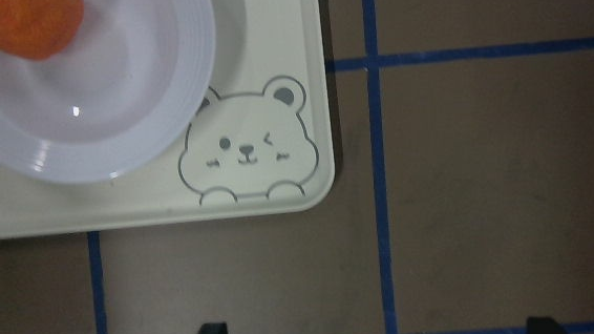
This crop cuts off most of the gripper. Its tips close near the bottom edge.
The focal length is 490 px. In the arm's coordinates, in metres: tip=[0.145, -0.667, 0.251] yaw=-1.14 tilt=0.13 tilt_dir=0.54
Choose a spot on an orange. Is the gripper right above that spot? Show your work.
Orange: at (40, 2)
Going straight down, the gripper lands at: (358, 229)
Gap right in the picture ≈ -0.222 m
Gap up in the picture ≈ 0.176 m
Picture right, in the arm's axes = (cos(yaw), sin(yaw)) = (cos(-1.14), sin(-1.14)) = (0.418, -0.909)
Picture up, in the arm's axes = (-sin(yaw), cos(yaw)) = (0.909, 0.418)
Move = gap right · picture right + gap up · picture up = -0.222 · (0.418, -0.909) + 0.176 · (0.909, 0.418) = (0.067, 0.275) m
Goal = tip + move = (0.145, -0.667) + (0.067, 0.275) = (0.212, -0.392) m
Length of the move = √(0.067² + 0.275²) = 0.283 m
Lined up (within 0.02 m)? 0.283 ≥ 0.02, so no
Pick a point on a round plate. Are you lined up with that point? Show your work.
Round plate: at (91, 112)
Going straight down, the gripper lands at: (358, 229)
Gap right in the picture ≈ -0.218 m
Gap up in the picture ≈ 0.102 m
Picture right, in the arm's axes = (cos(yaw), sin(yaw)) = (cos(-1.14), sin(-1.14)) = (0.418, -0.909)
Picture up, in the arm's axes = (-sin(yaw), cos(yaw)) = (0.909, 0.418)
Move = gap right · picture right + gap up · picture up = -0.218 · (0.418, -0.909) + 0.102 · (0.909, 0.418) = (0.002, 0.241) m
Goal = tip + move = (0.145, -0.667) + (0.002, 0.241) = (0.147, -0.426) m
Length of the move = √(0.002² + 0.241²) = 0.241 m
Lined up (within 0.02 m)? 0.241 ≥ 0.02, so no
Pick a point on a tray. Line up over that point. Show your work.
Tray: at (255, 152)
Going straight down, the gripper lands at: (358, 229)
Gap right in the picture ≈ -0.084 m
Gap up in the picture ≈ 0.066 m
Picture right, in the arm's axes = (cos(yaw), sin(yaw)) = (cos(-1.14), sin(-1.14)) = (0.418, -0.909)
Picture up, in the arm's axes = (-sin(yaw), cos(yaw)) = (0.909, 0.418)
Move = gap right · picture right + gap up · picture up = -0.084 · (0.418, -0.909) + 0.066 · (0.909, 0.418) = (0.025, 0.104) m
Goal = tip + move = (0.145, -0.667) + (0.025, 0.104) = (0.170, -0.563) m
Length of the move = √(0.025² + 0.104²) = 0.107 m
Lined up to begin with (within 0.02 m)? 0.107 ≥ 0.02, so no
